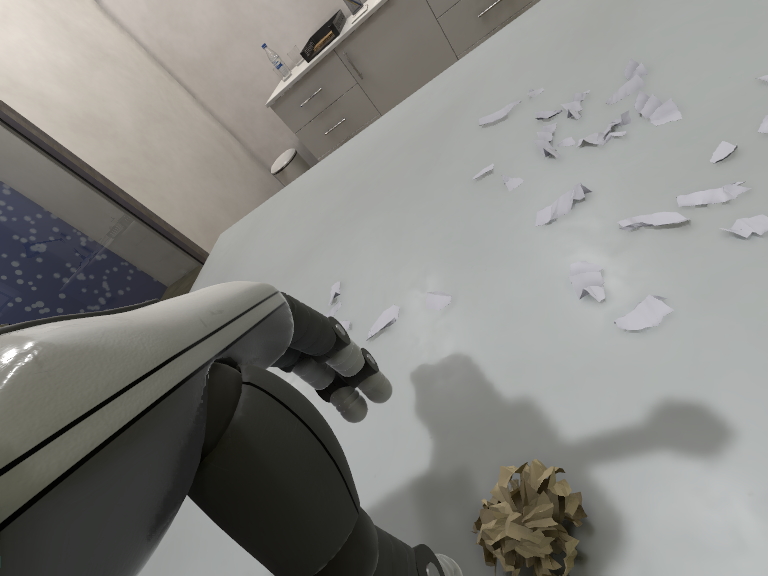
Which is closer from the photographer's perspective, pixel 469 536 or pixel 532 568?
pixel 532 568

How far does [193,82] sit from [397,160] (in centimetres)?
280.2

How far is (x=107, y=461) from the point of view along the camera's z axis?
2.05 inches

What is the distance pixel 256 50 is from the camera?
2.549 metres

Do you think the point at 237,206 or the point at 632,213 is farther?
the point at 237,206

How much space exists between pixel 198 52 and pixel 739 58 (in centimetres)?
305.6

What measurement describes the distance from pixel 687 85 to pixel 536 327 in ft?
0.817

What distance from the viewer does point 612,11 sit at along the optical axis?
1.536 feet

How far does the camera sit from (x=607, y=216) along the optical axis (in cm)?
29.4

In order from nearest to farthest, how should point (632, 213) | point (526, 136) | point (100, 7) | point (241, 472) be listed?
point (241, 472), point (632, 213), point (526, 136), point (100, 7)

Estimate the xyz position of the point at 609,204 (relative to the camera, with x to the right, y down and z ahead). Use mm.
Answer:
(174, -65, 300)

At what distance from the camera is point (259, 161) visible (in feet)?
10.264

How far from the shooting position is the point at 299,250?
623 mm

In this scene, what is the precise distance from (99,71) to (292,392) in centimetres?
295.7

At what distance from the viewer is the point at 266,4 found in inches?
93.12

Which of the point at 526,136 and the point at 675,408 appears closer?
the point at 675,408

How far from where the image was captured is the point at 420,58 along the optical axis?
213.6 centimetres

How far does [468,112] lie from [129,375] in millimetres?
571

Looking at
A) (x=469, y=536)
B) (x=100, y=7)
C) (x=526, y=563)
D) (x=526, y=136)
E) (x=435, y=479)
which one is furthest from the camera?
(x=100, y=7)

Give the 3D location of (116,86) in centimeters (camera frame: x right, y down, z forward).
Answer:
(-157.1, -118.3, 227.8)

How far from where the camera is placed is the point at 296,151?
9.308 ft

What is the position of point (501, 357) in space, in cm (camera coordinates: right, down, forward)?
(8.4, 5.0, 27.8)

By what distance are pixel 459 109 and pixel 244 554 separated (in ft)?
1.922
